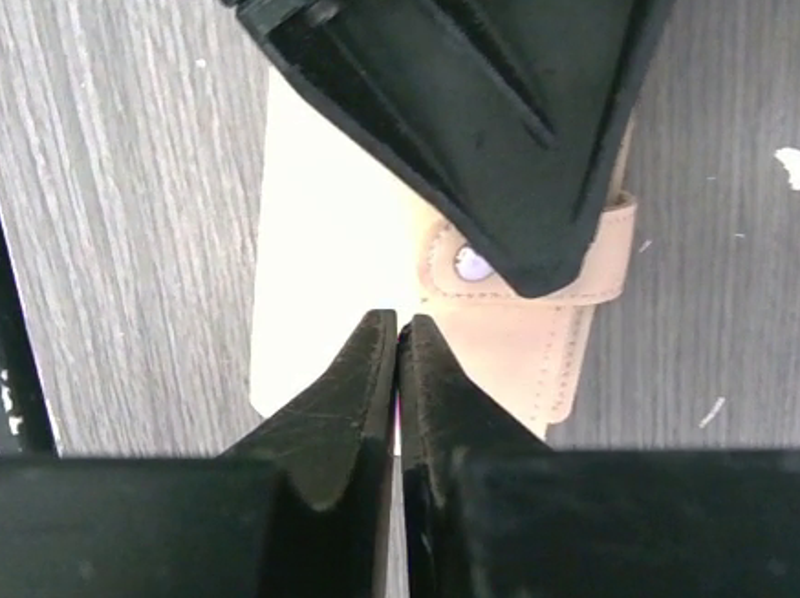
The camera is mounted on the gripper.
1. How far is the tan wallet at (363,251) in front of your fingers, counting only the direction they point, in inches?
about 1 in
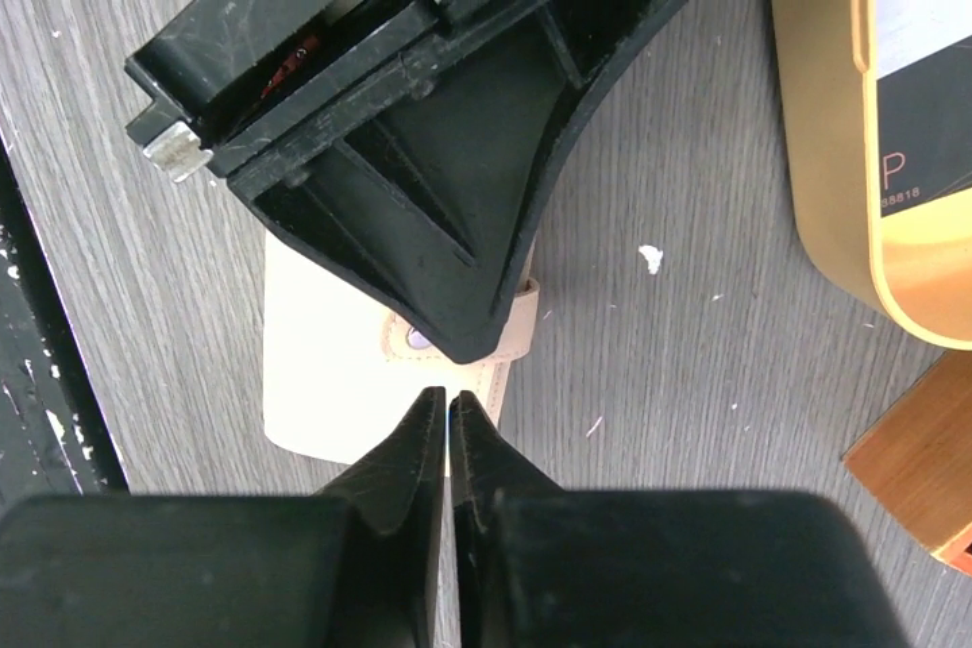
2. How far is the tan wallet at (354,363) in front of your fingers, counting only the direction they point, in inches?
about 1 in
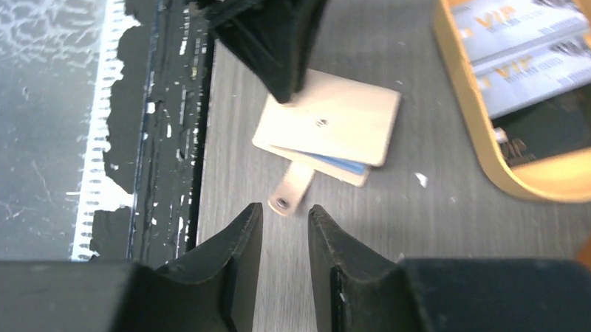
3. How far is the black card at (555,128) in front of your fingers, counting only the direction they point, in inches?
about 3 in
